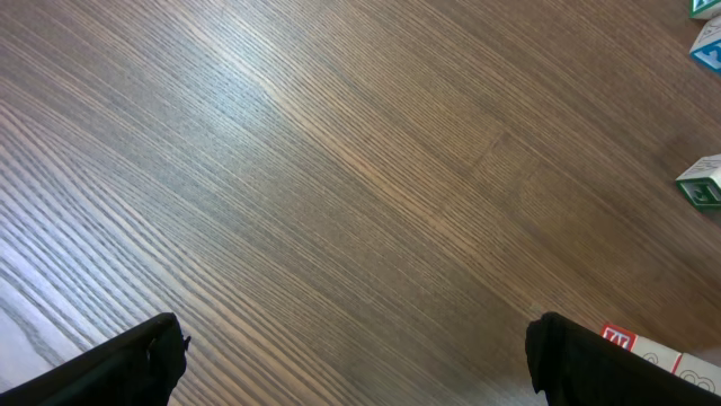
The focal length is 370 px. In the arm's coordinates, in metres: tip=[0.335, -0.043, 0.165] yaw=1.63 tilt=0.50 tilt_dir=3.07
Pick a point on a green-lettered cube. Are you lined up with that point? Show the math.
Green-lettered cube: at (700, 181)
Spot straight below the gripper: (344, 258)
Offset right in the picture ≈ 0.265 m
Offset up in the picture ≈ 0.061 m
Picture right, in the arm's axes = (cos(yaw), sin(yaw)) = (cos(1.63), sin(1.63)) = (-0.059, 0.998)
Picture up, in the arm's axes = (-sin(yaw), cos(yaw)) = (-0.998, -0.059)
Move = offset right × picture right + offset up × picture up = 0.265 × (-0.059, 0.998) + 0.061 × (-0.998, -0.059) = (-0.077, 0.261) m
Target = tip + move = (0.335, -0.043) + (-0.077, 0.261) = (0.258, 0.218) m
Distance to move = √((-0.077)² + 0.261²) = 0.272 m
Lined up (within 0.02 m)? 0.272 ≥ 0.02, so no
